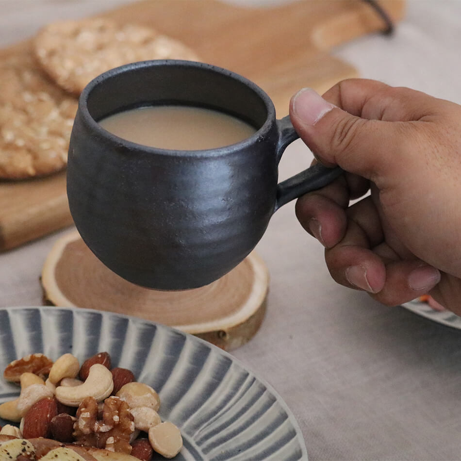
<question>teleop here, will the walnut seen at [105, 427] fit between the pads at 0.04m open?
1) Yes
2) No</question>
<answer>1</answer>
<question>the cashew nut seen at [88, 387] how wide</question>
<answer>0.014m</answer>
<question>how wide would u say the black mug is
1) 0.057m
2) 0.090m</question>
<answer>2</answer>
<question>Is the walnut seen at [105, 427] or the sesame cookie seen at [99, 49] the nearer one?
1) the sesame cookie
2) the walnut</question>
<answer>2</answer>
